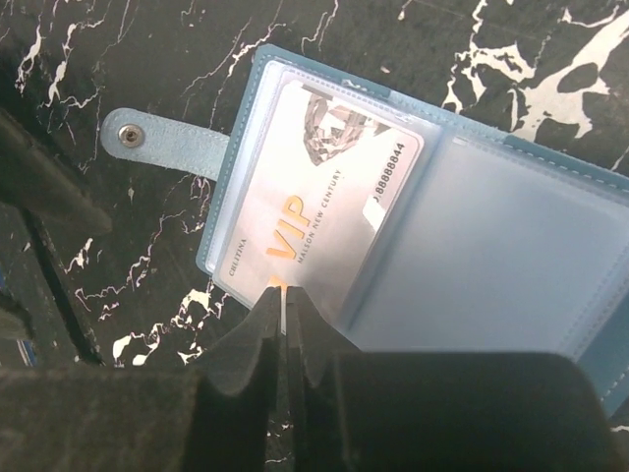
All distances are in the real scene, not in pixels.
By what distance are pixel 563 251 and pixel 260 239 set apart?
0.104 m

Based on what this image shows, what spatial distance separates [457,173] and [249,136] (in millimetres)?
82

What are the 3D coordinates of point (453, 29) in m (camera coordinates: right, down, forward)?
(0.044, -0.065, 0.138)

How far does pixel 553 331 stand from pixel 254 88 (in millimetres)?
136

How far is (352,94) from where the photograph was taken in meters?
0.145

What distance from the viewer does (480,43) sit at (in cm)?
13.5

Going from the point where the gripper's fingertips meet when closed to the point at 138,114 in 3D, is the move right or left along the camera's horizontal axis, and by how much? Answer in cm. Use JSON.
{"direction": "left", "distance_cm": 6.2}

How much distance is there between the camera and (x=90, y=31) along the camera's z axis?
234mm

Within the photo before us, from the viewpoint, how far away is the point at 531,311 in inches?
4.67

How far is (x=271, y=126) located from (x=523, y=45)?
0.086m

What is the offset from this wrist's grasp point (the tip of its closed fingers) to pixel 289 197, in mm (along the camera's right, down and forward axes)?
(1, -35, 13)

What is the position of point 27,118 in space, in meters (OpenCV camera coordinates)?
(-0.097, -0.040, 0.137)

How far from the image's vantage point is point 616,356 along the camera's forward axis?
11.2cm

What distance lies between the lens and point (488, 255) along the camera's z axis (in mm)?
127

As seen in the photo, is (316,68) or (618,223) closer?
(618,223)

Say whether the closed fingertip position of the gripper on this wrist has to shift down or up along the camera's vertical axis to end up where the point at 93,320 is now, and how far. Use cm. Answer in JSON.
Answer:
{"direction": "down", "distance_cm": 3.5}

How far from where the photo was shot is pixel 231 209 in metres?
0.177

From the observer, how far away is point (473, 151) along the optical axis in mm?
130

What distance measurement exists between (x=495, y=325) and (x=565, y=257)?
27 millimetres

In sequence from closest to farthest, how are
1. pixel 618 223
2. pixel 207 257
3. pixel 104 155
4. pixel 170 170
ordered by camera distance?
pixel 618 223, pixel 207 257, pixel 170 170, pixel 104 155

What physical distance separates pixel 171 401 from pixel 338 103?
0.429 ft

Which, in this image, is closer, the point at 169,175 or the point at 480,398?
the point at 480,398

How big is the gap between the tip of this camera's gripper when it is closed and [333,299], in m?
0.022

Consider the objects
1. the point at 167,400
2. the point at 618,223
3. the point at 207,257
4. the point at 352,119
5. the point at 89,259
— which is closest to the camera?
the point at 167,400

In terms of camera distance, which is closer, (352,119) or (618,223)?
(618,223)

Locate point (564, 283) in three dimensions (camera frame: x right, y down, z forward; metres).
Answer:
(0.064, 0.012, 0.113)

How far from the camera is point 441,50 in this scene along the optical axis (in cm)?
14.1
